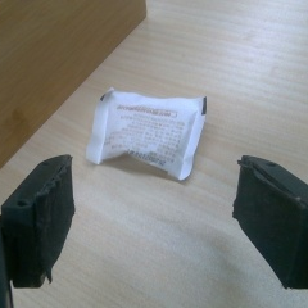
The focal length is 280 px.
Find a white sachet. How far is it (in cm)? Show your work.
Location: (149, 135)
Opposite edges: (94, 119), (199, 139)
Span in the image = √((199 − 94)² + (139 − 119)²) = 107 px
Actual span ≈ 6.0 cm
Distance = focal length × actual span ÷ span in the image = 280 × 6.0 ÷ 107 = 15.7 cm
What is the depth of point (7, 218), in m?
0.07
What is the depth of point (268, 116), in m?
0.16
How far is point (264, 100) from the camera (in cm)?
17.0
